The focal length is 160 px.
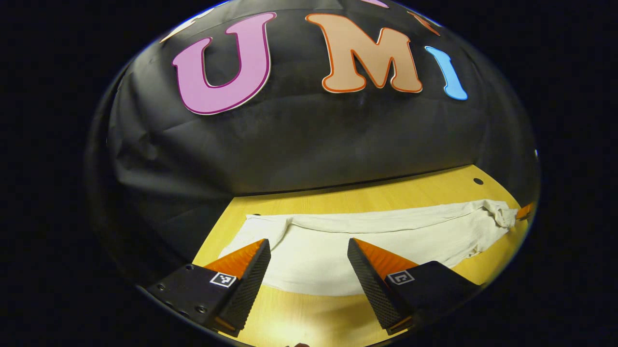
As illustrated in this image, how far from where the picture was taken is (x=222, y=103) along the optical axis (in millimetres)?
264

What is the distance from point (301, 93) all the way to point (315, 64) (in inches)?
3.18

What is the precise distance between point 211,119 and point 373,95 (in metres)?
0.37

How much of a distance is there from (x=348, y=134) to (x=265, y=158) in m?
0.20

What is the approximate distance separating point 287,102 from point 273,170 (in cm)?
18.5

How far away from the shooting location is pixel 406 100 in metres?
0.27

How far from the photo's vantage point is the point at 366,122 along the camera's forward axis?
0.31 metres

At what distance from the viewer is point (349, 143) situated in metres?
0.34

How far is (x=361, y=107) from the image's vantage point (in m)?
0.29

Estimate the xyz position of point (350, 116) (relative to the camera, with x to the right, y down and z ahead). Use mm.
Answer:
(91, -149, 307)

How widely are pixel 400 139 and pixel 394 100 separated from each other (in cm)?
11.3

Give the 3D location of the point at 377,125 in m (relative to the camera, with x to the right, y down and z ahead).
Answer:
(0.161, -0.133, 0.315)

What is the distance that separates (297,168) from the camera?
371 mm

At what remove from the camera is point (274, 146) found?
0.34 m

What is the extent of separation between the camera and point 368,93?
26.9cm

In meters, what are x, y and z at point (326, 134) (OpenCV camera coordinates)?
(0.039, -0.106, 0.330)

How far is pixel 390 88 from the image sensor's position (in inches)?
10.02

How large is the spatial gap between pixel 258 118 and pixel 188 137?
8.23 inches
